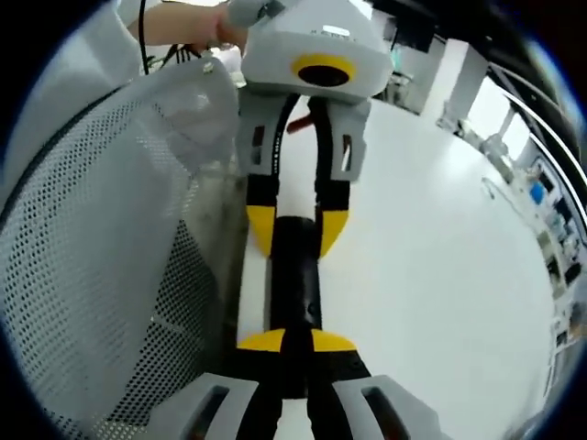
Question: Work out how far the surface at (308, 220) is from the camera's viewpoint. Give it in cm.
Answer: 18.9

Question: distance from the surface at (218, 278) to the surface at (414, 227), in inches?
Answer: 9.3

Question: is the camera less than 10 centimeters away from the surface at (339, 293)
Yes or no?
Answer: no

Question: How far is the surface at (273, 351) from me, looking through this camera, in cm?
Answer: 7.9

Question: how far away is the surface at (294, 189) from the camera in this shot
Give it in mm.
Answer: 222

